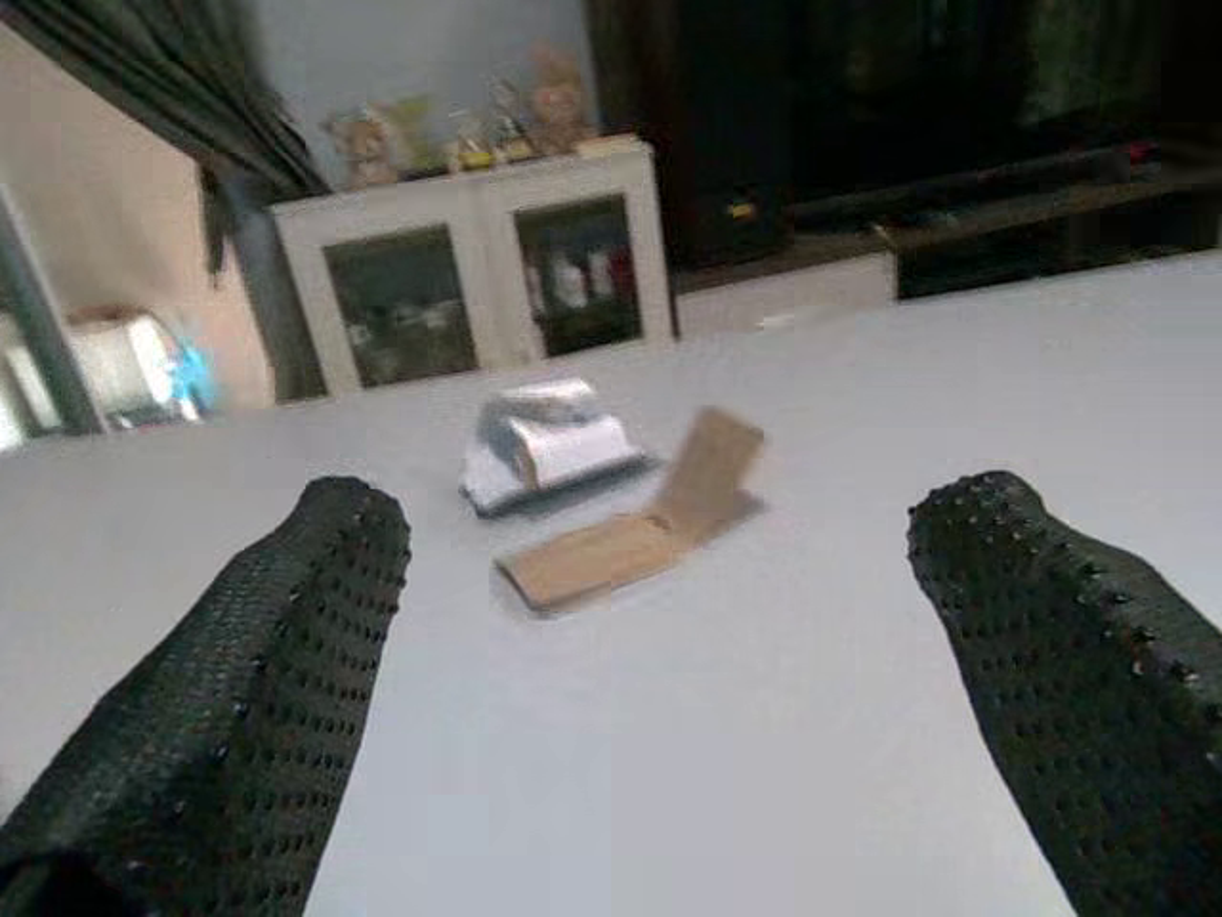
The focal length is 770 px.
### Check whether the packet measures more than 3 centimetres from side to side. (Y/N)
Y

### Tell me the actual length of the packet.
9.4 centimetres

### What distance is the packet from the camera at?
42.5 centimetres

